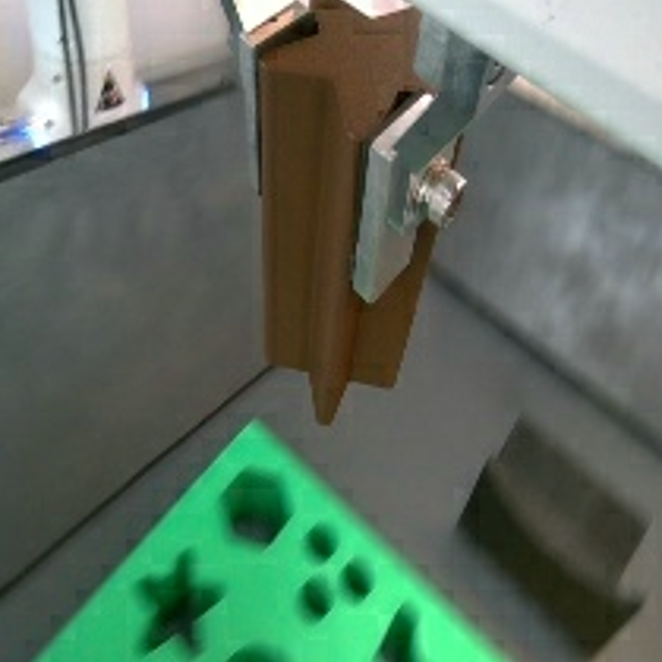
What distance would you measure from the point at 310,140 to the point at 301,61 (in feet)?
0.05

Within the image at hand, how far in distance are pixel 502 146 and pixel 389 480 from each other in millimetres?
369

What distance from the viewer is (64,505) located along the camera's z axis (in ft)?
1.22

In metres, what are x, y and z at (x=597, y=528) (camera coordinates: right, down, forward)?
(0.232, 0.129, 0.450)

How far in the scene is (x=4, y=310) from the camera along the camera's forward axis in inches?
13.79

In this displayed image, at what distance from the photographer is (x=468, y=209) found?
0.64 m

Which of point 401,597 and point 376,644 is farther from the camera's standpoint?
point 401,597

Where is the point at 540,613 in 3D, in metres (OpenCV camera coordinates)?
(0.168, 0.170, 0.413)

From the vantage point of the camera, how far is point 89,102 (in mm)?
544

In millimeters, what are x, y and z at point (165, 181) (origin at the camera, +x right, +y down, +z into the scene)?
(-152, -103, 441)

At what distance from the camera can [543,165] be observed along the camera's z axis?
2.026ft

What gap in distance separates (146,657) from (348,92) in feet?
0.93

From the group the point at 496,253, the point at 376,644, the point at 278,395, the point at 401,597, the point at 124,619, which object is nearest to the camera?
the point at 124,619

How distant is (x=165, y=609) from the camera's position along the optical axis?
13.46 inches

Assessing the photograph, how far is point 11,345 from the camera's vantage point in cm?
35.2

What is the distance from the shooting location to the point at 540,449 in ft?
1.56

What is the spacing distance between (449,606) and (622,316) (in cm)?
32.9

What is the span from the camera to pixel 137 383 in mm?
414

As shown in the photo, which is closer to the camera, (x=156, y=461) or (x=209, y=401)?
(x=156, y=461)

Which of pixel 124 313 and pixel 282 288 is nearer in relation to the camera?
pixel 282 288

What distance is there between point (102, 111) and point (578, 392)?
1.958 feet

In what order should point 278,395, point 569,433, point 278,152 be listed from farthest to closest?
point 569,433, point 278,395, point 278,152

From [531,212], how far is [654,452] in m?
0.23
